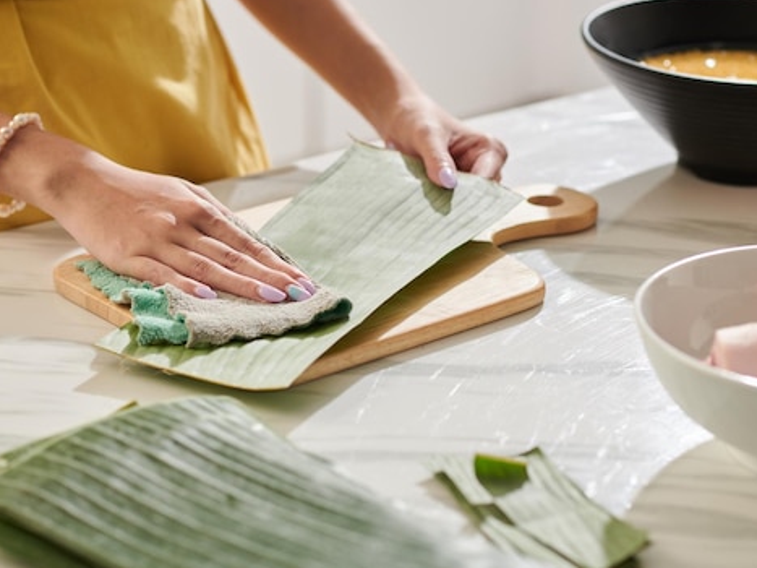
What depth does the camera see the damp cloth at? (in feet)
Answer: 4.2 feet, roughly.
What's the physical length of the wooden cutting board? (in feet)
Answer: Probably 1.1 feet.
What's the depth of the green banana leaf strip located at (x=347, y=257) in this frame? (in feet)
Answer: Somewhere near 4.5 feet.
